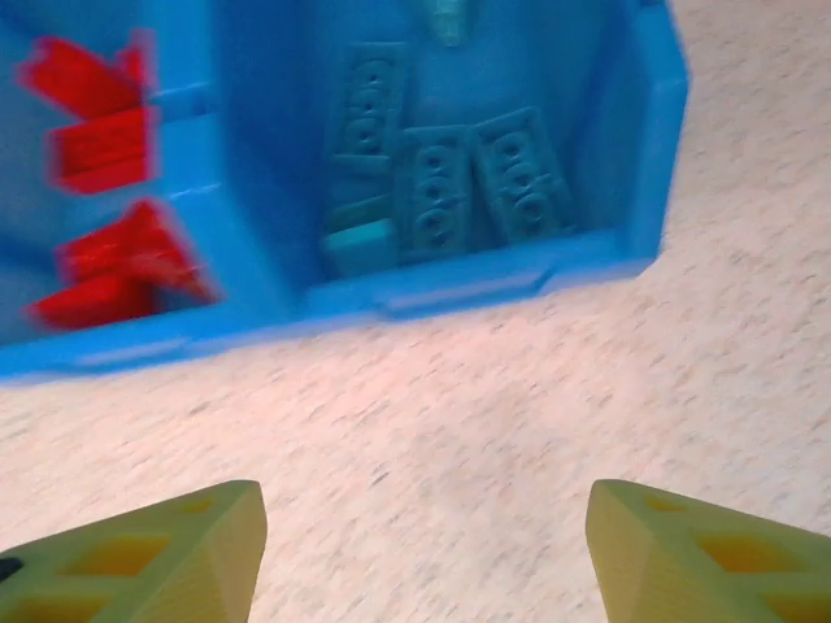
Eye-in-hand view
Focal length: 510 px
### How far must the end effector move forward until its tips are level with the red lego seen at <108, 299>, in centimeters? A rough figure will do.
15 centimeters

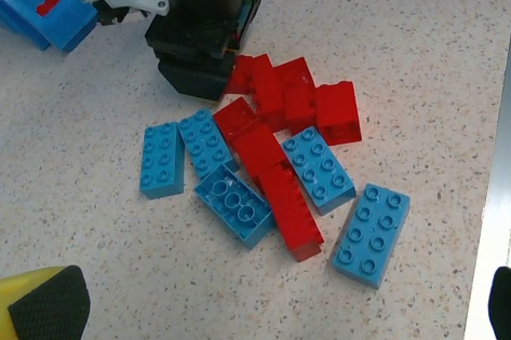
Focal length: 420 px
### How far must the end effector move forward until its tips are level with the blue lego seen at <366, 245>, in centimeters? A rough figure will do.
15 centimeters

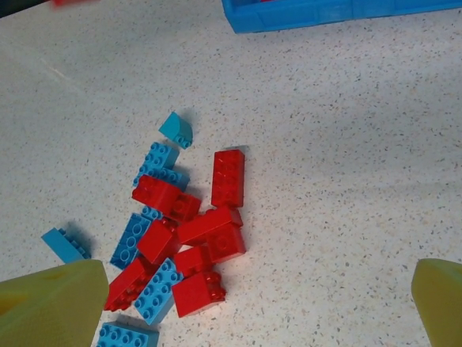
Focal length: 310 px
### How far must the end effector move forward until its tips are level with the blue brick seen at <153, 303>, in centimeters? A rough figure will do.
16 centimeters

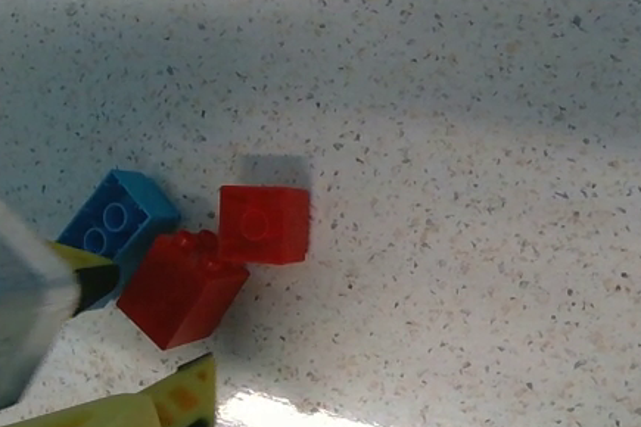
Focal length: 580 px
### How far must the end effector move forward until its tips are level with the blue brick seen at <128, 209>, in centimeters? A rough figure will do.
16 centimeters

